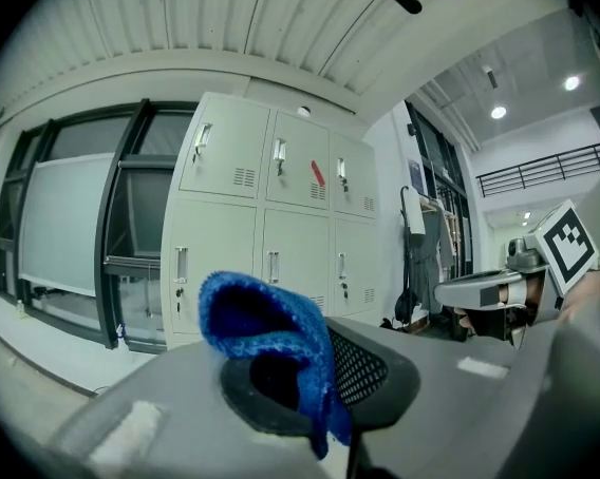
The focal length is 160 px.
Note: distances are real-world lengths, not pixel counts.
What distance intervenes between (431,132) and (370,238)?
529.2cm

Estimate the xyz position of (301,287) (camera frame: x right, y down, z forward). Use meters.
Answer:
(0.005, 0.173, 0.560)

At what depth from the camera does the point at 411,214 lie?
1.16 metres

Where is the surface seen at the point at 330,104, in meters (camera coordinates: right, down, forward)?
(0.281, -1.350, 1.300)

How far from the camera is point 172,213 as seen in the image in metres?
0.41

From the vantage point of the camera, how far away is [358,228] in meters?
0.69

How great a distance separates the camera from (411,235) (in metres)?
1.32

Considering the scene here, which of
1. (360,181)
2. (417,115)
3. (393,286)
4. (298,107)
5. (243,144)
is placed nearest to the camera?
(243,144)

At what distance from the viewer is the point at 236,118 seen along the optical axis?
50.4cm

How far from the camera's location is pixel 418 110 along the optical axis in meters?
2.92

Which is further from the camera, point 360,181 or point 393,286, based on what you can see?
point 393,286

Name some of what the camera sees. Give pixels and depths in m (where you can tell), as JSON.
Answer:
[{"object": "lockers", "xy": [278, 238], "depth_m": 0.543}, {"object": "cloth", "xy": [272, 331]}]

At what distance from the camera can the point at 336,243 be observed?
63.6 centimetres

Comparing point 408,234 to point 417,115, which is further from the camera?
point 417,115

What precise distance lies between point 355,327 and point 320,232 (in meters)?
0.53

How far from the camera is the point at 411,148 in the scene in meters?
1.81

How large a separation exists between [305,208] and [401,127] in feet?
8.05

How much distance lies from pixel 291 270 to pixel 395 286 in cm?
128.9
